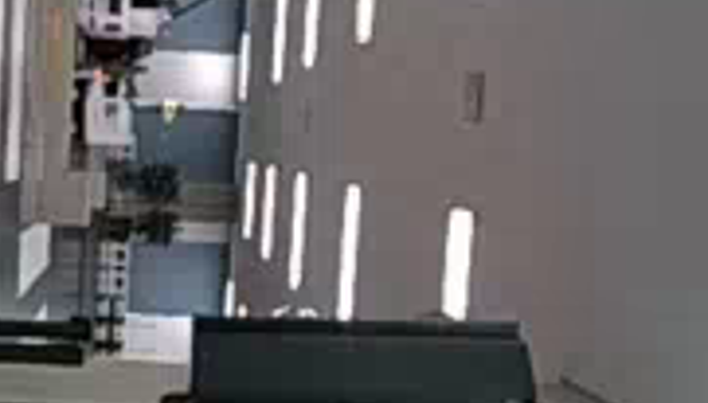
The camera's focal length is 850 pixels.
distance camera to the point at x=463, y=150 (meters)	4.67
the point at x=318, y=209 ↔ the point at x=48, y=142 distance (meters)	2.48
measured depth of the point at x=48, y=142 (meters)	6.55
Euclidean distance the point at x=549, y=41 to the point at x=463, y=150 (meters)	0.98
camera range to the point at x=549, y=41 (meters)	3.81
the point at x=533, y=138 depth (meters)	3.88
depth reading for the point at x=432, y=209 (meters)	5.08
